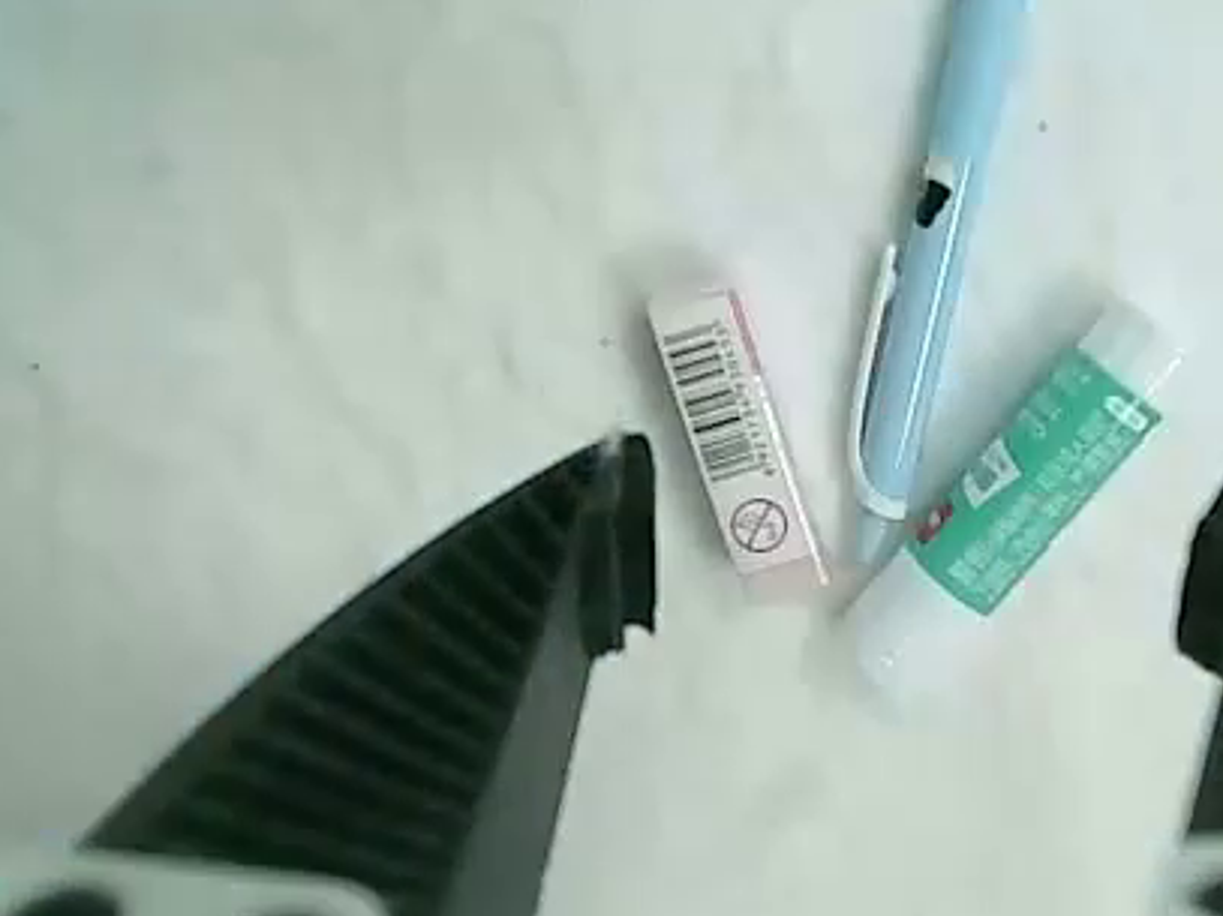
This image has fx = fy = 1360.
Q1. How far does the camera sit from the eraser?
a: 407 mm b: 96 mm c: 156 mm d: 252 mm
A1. d: 252 mm

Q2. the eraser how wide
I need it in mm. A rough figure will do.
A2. 17 mm

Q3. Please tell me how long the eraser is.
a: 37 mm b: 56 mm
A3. b: 56 mm

